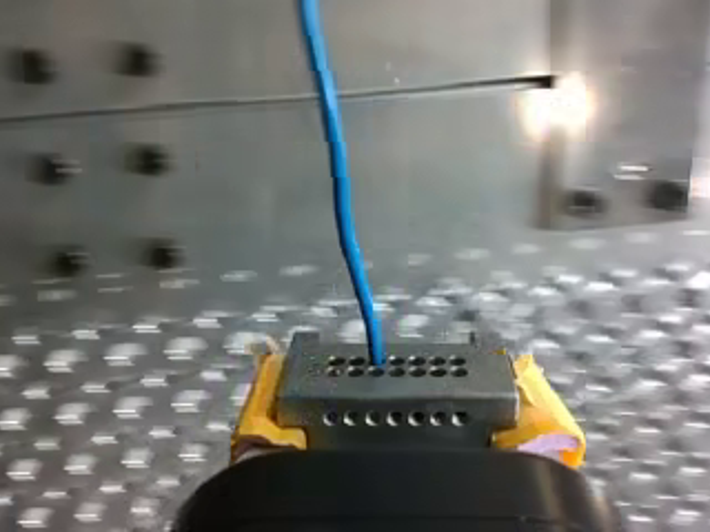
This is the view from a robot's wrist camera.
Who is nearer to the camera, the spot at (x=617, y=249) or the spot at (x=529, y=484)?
the spot at (x=529, y=484)
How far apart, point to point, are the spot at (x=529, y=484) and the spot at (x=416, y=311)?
6.2 inches
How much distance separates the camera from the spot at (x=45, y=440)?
9.4 inches
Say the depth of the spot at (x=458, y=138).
8.6 inches
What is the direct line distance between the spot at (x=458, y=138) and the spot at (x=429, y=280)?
1.9 inches
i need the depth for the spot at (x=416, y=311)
9.2 inches
